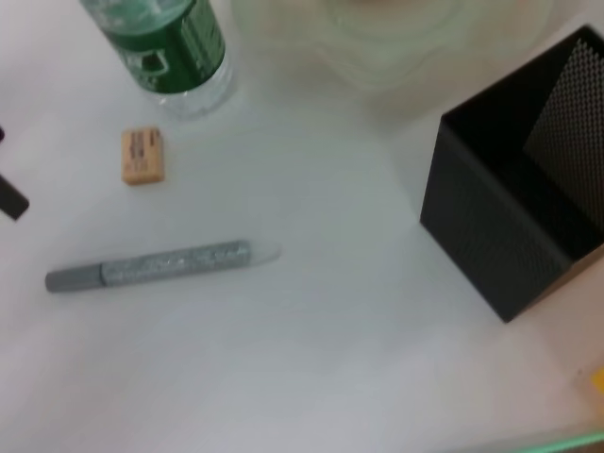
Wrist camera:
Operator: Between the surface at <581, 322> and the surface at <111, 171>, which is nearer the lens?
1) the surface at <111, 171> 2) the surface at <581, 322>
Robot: 2)
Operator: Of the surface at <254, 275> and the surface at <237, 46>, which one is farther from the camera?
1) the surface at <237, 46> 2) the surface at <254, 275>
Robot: 1)
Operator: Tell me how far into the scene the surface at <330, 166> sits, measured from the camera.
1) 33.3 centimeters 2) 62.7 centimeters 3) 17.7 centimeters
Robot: 1)
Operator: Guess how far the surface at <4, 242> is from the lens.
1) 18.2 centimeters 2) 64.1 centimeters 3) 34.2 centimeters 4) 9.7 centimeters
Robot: 3)
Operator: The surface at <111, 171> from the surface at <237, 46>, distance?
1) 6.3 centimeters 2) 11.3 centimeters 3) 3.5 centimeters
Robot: 2)
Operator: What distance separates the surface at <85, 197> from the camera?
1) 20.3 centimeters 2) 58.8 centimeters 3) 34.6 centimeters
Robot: 3)
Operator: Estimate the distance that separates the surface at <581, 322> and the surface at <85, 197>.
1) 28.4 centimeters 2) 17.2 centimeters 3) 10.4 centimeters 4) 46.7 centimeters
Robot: 1)
